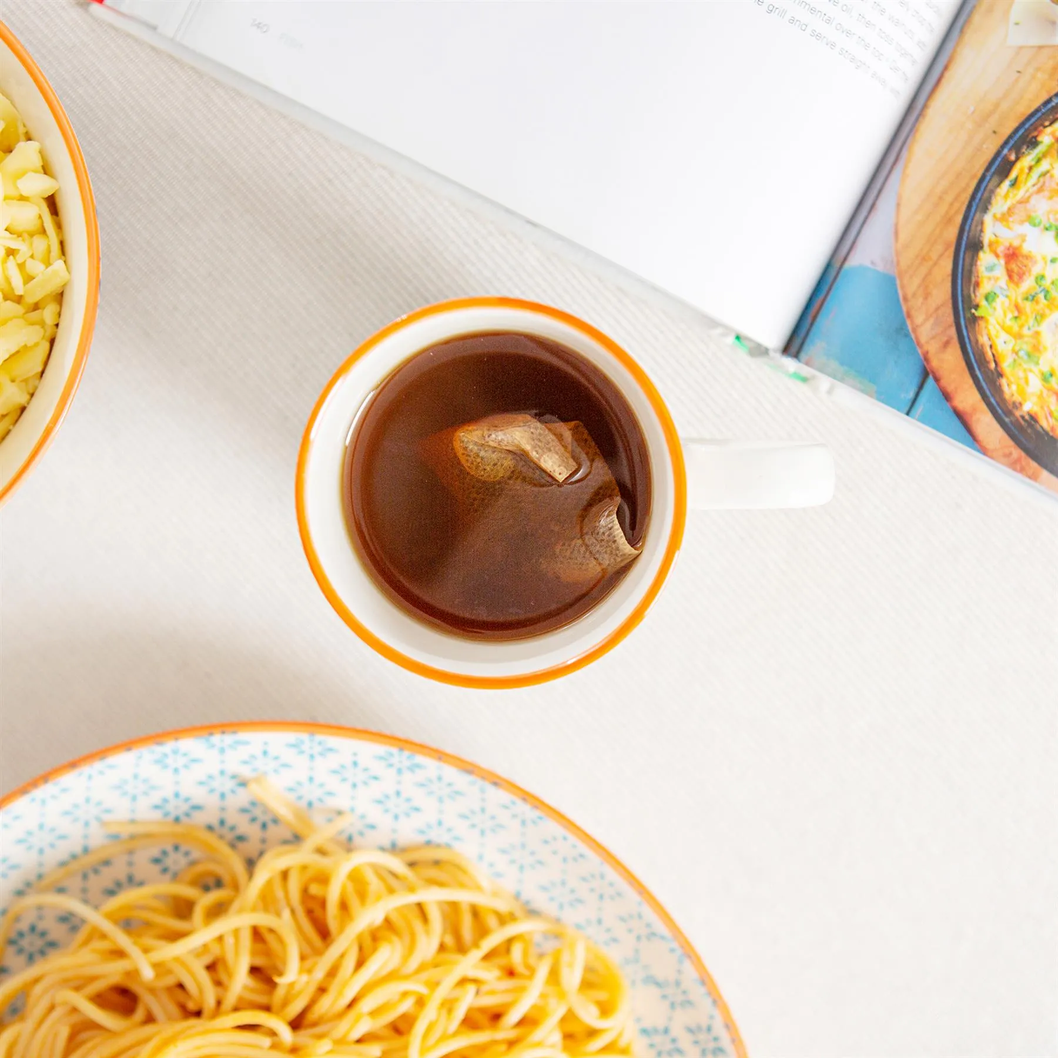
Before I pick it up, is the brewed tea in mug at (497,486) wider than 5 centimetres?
Yes.

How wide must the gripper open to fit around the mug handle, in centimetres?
1.5

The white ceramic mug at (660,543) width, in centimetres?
8.7

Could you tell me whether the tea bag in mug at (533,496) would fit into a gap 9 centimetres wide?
Yes.

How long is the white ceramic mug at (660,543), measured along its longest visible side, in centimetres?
12.2

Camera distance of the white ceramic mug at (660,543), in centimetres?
32.0

